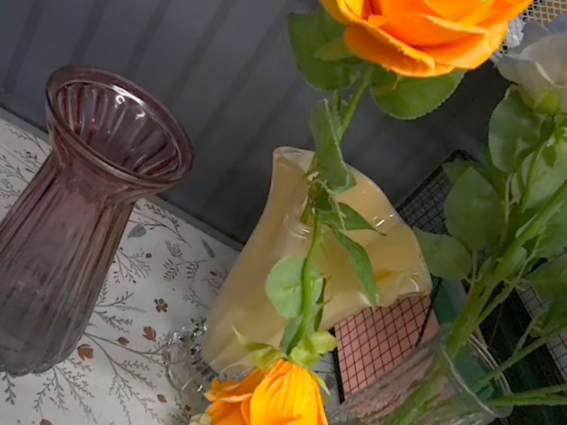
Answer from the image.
<question>Determine whether the point at x=472, y=8 is located at a distance greater than 4 inches from the camera. Return JSON.</question>
<answer>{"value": true}</answer>
<question>Could you estimate how much farther the point at x=40, y=365 is from the camera than the point at x=411, y=52 (inches)? Return JSON.</question>
<answer>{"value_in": 6.3}</answer>
<question>camera to the point at x=45, y=6 distance pls
Give it in inches. Return JSON.</question>
<answer>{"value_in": 21.0}</answer>
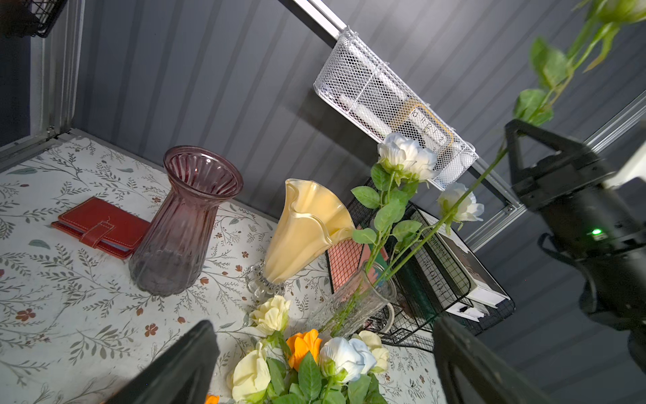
<question>Determine whether the point at x=168, y=27 is located at a distance greater than 40 inches from the camera. Return JSON.</question>
<answer>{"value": false}</answer>
<question>Could you estimate how much farther the point at x=120, y=144 is from the camera than the point at x=354, y=231 (inches)? Return JSON.</question>
<answer>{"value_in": 6.5}</answer>
<question>camera to the point at x=476, y=331 distance pls
Give it in inches. Return JSON.</question>
<answer>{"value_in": 24.8}</answer>
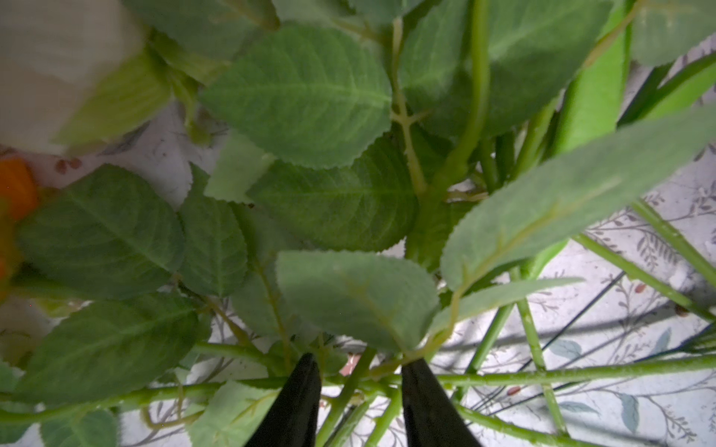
<question>Determine whether the point at x=460, y=97 is located at a distance greater than 1.8 inches from the camera. Return JSON.</question>
<answer>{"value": true}</answer>
<question>Could you estimate how much farther the point at x=646, y=409 is from the camera than the point at x=115, y=196 (inches)? Return JSON.</question>
<answer>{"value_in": 2.2}</answer>
<question>camera to the point at x=612, y=250 distance pls
Give it in inches. Return JSON.</question>
<answer>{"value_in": 4.9}</answer>
